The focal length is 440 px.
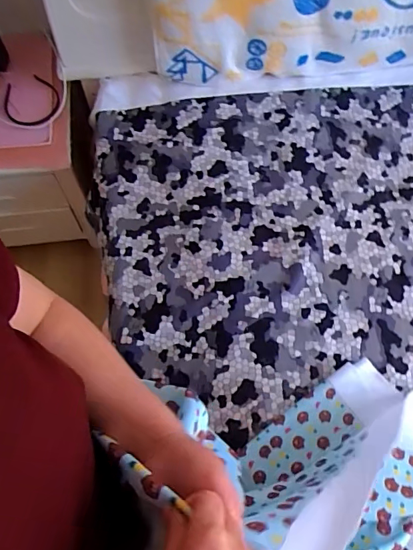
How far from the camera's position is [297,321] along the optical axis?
844 millimetres

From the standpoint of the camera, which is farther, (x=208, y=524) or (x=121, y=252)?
(x=121, y=252)

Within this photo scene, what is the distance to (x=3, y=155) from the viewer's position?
1.06 metres

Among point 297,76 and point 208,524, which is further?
point 297,76

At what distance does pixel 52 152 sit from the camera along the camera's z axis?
104.4 centimetres

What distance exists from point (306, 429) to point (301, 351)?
138 millimetres

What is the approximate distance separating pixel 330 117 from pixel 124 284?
619 mm

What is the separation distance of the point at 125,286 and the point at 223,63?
1.834 ft

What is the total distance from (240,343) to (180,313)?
13.0 centimetres

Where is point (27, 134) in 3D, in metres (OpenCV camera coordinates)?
(-0.423, -0.333, 1.058)

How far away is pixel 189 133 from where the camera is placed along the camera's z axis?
1009 millimetres

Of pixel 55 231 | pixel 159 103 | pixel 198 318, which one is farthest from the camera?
pixel 55 231

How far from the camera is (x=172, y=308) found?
2.838 ft

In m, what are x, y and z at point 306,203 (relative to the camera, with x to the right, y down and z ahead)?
(0.214, -0.153, 0.945)

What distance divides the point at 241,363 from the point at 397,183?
1.778 ft

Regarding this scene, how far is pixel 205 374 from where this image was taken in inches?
31.76

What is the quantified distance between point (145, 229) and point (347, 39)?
61.0cm

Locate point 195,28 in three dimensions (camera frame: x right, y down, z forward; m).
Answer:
(-0.022, -0.521, 0.937)

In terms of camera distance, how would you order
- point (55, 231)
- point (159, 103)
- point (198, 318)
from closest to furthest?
1. point (198, 318)
2. point (159, 103)
3. point (55, 231)

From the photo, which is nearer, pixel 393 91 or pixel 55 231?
pixel 393 91

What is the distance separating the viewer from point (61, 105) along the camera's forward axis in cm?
107.3

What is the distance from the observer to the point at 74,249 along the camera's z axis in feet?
4.87

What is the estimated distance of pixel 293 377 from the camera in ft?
2.63
